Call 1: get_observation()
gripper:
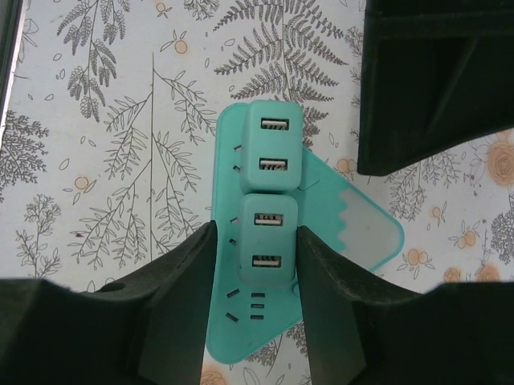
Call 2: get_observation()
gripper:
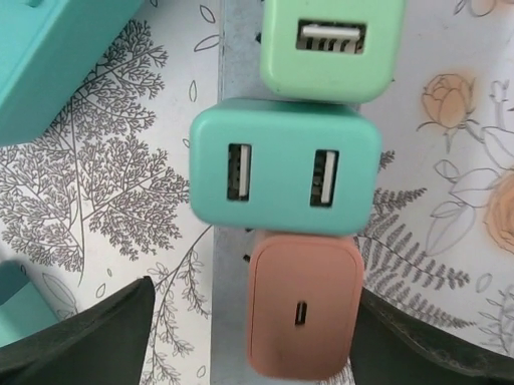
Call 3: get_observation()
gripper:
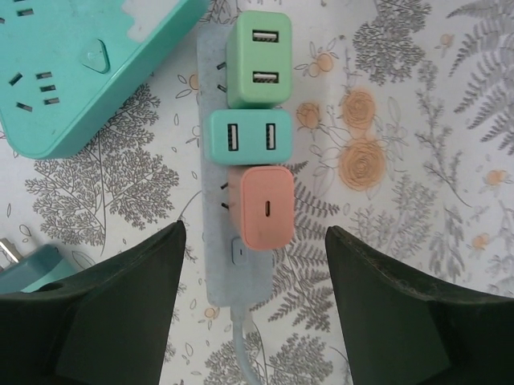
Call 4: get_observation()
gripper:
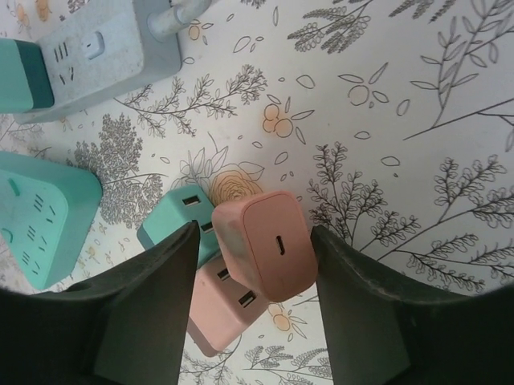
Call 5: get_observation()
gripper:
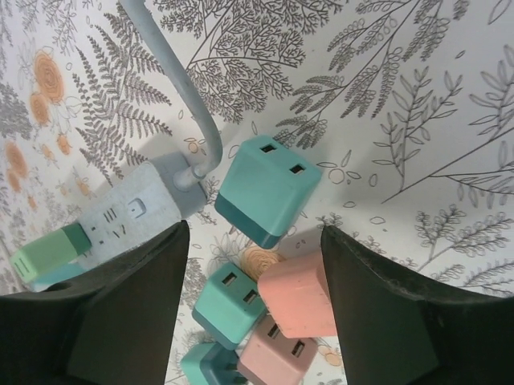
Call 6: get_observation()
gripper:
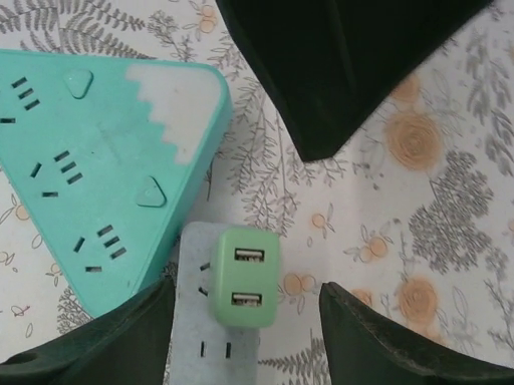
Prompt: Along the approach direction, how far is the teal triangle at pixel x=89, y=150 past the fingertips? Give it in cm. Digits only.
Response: 7.3

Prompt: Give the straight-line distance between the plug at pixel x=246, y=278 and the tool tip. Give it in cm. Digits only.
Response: 1.0

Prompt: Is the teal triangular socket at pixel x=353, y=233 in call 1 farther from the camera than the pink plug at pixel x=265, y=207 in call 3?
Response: yes

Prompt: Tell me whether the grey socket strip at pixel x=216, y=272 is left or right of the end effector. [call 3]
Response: left

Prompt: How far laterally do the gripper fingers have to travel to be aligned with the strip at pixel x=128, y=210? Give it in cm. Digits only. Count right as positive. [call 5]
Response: -8.6

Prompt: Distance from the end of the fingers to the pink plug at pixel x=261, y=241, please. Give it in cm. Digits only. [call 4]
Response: 3.1

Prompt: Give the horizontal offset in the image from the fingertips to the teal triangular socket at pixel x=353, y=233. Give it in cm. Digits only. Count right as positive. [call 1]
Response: 5.8

